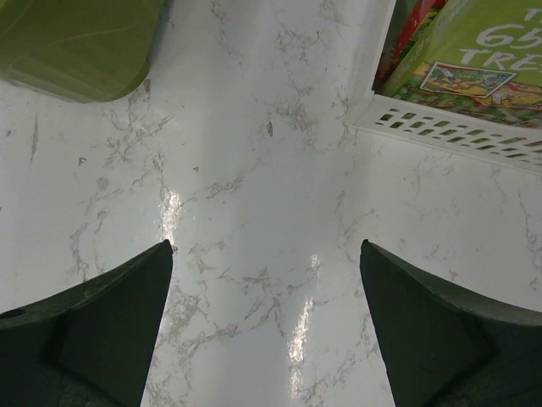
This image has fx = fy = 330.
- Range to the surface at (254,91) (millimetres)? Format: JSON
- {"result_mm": 314}
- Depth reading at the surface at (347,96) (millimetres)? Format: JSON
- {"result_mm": 307}
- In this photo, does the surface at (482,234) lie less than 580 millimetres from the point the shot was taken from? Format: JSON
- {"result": true}
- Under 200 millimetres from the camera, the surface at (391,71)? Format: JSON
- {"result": false}
